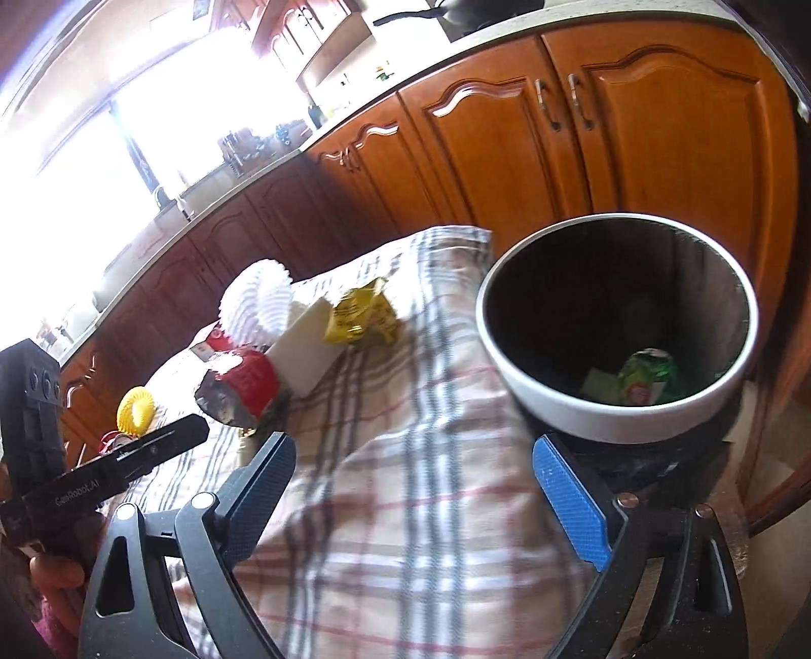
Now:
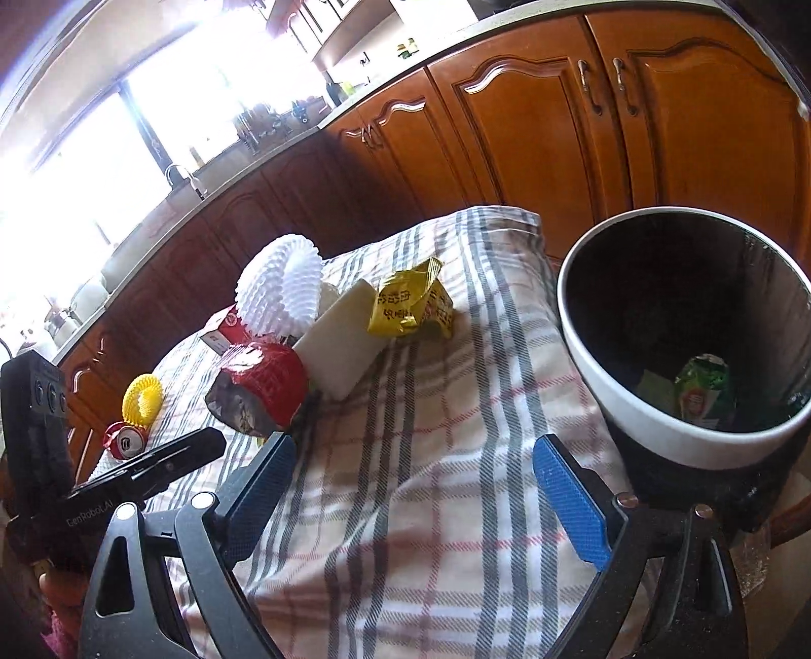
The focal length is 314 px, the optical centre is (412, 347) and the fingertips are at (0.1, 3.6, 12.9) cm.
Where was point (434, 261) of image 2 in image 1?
[381, 279]
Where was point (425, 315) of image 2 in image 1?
[368, 324]
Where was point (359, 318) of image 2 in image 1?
[319, 329]
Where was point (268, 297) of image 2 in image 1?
[246, 313]
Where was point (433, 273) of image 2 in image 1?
[378, 289]
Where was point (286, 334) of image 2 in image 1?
[260, 344]
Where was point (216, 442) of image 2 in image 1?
[199, 427]
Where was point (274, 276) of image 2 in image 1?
[251, 296]
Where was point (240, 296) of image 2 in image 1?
[223, 313]
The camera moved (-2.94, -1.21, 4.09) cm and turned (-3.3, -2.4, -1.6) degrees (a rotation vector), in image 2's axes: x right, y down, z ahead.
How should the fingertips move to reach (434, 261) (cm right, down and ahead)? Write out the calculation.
In image 1: (381, 279)
Lens distortion: small
Without the rotation = (381, 279) rotated by (3.3, 2.4, 1.6) degrees = (396, 259)
Shift in x = 396 - 434 = -38 px
Pixels from centre = 396 - 412 = -16 px
Depth = (focal length * move right - pixels from centre * move ahead) / shift = (314 * (-2.94) - (-16) * 4.09) / (-38) = (-923.16 - (-65.44)) / (-38) = -857.72 / (-38) = 22.6 cm
Right of the camera ~ 1.6 cm
Down from the camera ~ -6.4 cm
From the fingertips = (right, down, depth) - fingertips = (1.6, -6.4, 22.6) - (0.1, 3.6, 12.9) = (1.5, -10.0, 9.7) cm
Would the fingertips close on that exact spot? no
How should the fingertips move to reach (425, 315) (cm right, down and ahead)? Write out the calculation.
In image 1: (368, 324)
Lens distortion: small
Without the rotation = (368, 324) rotated by (3.3, 2.4, 1.6) degrees = (382, 305)
Shift in x = 382 - 425 = -43 px
Pixels from centre = 382 - 412 = -30 px
Depth = (focal length * move right - pixels from centre * move ahead) / shift = (314 * (-2.94) - (-30) * 4.09) / (-43) = (-923.16 - (-122.7)) / (-43) = -800.46 / (-43) = 18.6 cm
Right of the camera = (x - centre x) * depth / focal length = (425 - 412) * 18.6 / 314 = 0.8 cm
Down from the camera = (y - centre y) * depth / focal length = (315 - 347) * 18.6 / 314 = -1.9 cm
From the fingertips = (right, down, depth) - fingertips = (0.8, -1.9, 18.6) - (0.1, 3.6, 12.9) = (0.7, -5.5, 5.7) cm
Would the fingertips close on that exact spot? no
